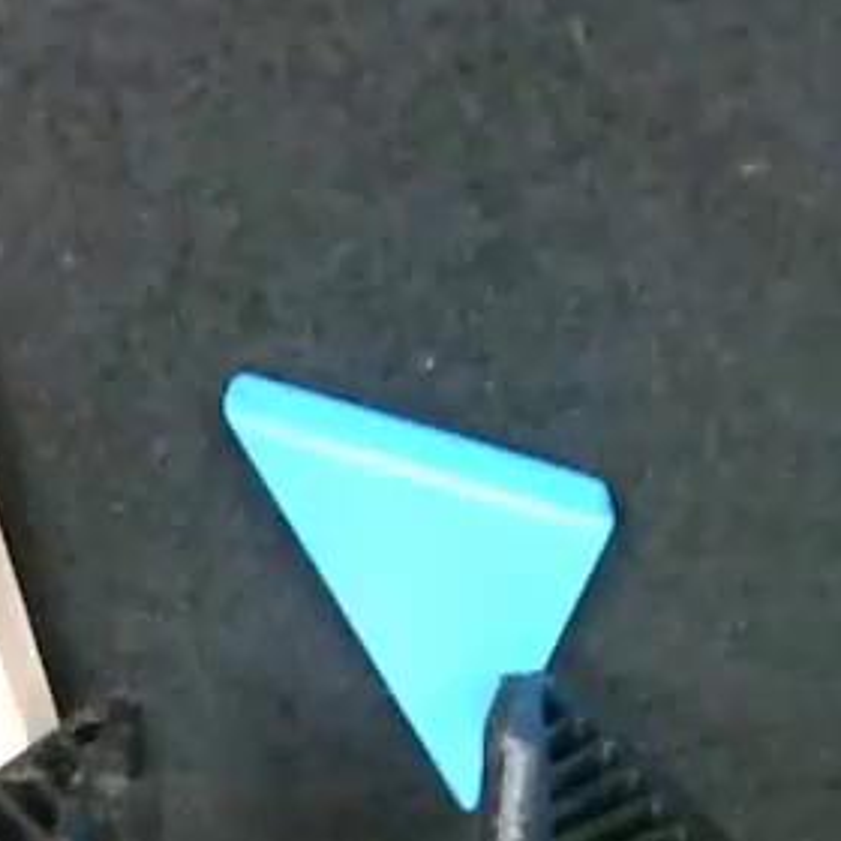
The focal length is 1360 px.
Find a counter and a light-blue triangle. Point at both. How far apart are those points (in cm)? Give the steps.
Counter: at (806, 154), depth ≈ 11.5 cm
Light-blue triangle: at (434, 524), depth ≈ 12.9 cm
Gap in the image plane ≈ 4.2 cm
Depth gap = 12.9 - 11.5 = 1.4 cm
Distance = √(gap in the image plane² + depth gap²) = √(4.2² + 1.4²) = 4.4 cm
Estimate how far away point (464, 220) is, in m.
0.119
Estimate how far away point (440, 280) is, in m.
0.122
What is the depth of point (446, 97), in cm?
11.4
